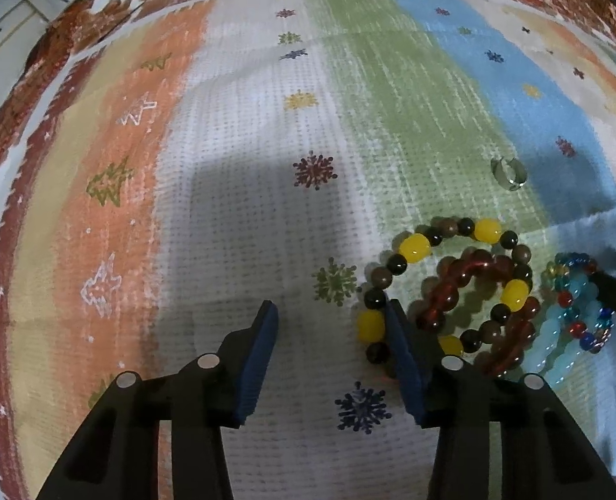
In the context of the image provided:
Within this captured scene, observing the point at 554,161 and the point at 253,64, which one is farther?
the point at 253,64

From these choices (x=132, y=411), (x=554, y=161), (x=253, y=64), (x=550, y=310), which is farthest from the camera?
(x=253, y=64)

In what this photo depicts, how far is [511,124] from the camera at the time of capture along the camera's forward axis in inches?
5.89

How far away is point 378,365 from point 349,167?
3.88 inches

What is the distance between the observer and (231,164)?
152 mm

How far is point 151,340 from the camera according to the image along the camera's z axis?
0.119 m

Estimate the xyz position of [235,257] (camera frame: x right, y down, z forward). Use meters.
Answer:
(-0.034, 0.004, 0.132)

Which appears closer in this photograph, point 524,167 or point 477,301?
point 477,301

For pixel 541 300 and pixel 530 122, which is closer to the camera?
pixel 541 300

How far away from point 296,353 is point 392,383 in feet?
0.136

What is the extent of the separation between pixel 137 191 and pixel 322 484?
18.2 centimetres

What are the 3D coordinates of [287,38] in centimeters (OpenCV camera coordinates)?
(-2.2, -18.7, 20.4)

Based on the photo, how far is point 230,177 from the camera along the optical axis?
0.148 meters

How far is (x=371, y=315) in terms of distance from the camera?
0.375 ft

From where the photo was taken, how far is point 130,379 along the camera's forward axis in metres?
0.068

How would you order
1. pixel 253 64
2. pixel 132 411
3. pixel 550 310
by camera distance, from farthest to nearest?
pixel 253 64, pixel 550 310, pixel 132 411

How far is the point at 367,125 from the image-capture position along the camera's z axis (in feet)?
0.511

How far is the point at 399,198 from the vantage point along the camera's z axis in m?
0.137

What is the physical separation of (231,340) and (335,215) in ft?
0.250

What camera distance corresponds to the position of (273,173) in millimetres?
147

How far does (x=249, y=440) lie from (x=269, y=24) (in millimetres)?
326

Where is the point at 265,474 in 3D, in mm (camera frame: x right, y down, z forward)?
(-20, 95, 93)

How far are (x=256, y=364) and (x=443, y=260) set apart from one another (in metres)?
0.093
